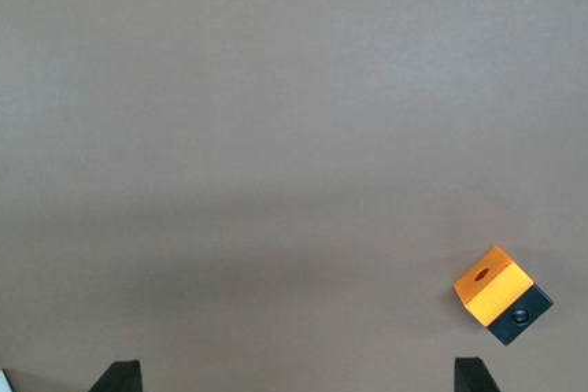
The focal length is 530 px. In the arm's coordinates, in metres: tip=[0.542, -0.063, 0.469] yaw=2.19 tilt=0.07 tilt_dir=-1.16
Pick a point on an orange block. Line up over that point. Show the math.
Orange block: at (496, 281)
Going straight down, the gripper lands at: (349, 183)
Gap right in the image ≈ 0.160 m
Gap up in the image ≈ -0.097 m
Image right, in the arm's axes = (cos(yaw), sin(yaw)) = (cos(2.19), sin(2.19)) = (-0.580, 0.814)
Image up, in the arm's axes = (-sin(yaw), cos(yaw)) = (-0.814, -0.580)
Move = gap right * image right + gap up * image up = 0.160 * (-0.580, 0.814) + (-0.097) * (-0.814, -0.580) = (-0.014, 0.186) m
Target = tip + move = (0.542, -0.063) + (-0.014, 0.186) = (0.528, 0.123) m
Length of the move = sqrt((-0.014)^2 + 0.186^2) = 0.187 m
Lined up to begin with (within 0.02 m)? 0.187 >= 0.02, so no
